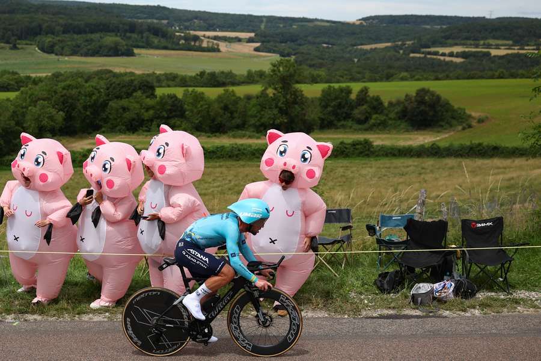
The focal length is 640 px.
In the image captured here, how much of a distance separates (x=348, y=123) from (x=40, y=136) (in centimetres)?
3140

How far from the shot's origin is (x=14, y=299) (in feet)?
26.1

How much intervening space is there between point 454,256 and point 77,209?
4.80 metres

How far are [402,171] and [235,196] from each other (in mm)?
13657

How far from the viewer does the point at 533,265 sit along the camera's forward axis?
906 centimetres

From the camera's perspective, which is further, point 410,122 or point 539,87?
point 410,122

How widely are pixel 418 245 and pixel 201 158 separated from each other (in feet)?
10.3

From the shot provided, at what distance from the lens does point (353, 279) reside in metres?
8.59

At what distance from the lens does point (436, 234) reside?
8.48 m

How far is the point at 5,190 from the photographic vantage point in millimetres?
8000

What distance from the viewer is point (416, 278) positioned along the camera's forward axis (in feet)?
27.8

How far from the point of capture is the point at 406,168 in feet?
135

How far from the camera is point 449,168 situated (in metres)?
41.2

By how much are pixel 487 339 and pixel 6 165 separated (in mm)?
44508

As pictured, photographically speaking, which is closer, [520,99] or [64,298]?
[64,298]

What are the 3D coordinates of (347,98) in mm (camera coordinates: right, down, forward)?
(8719, -9194, 71688)

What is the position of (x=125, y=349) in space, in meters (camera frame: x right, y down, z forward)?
(-1.39, 1.62, 6.12)

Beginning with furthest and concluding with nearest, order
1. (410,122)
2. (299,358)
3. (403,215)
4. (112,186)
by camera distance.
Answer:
1. (410,122)
2. (403,215)
3. (112,186)
4. (299,358)

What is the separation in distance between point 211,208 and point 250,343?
1767 cm

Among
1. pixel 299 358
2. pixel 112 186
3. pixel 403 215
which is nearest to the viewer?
pixel 299 358

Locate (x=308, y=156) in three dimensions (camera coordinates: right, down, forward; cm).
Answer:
(46, -29, 770)

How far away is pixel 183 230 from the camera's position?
7.54 m

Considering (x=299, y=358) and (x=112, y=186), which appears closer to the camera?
(x=299, y=358)
